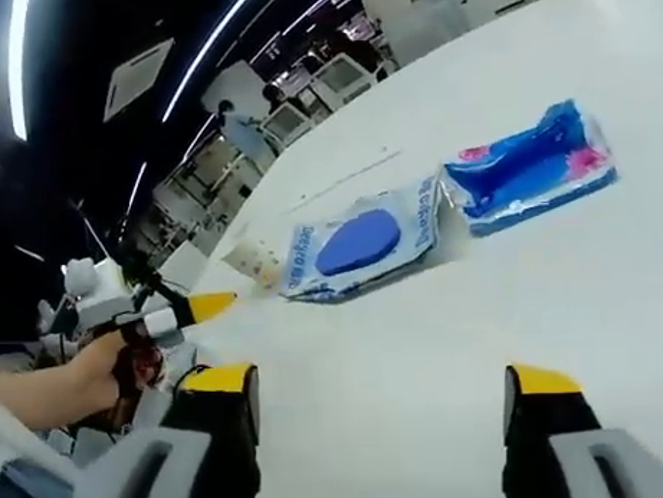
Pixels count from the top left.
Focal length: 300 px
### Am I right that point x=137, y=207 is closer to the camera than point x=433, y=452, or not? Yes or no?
No

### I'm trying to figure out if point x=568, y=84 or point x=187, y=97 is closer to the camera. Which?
Point x=568, y=84

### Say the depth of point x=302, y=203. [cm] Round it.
58 centimeters

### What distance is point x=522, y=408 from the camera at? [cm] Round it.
6 centimeters

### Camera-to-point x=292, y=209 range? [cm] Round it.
59 centimeters

